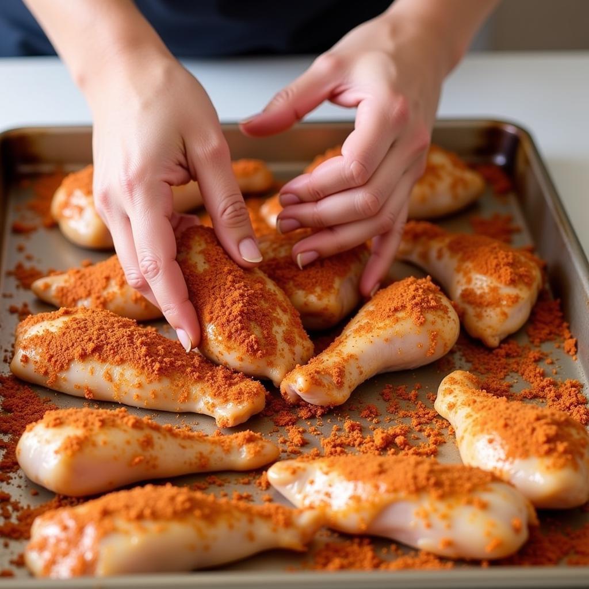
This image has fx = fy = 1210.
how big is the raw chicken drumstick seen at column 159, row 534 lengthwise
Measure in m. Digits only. 0.125
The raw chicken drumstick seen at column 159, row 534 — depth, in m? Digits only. 0.507
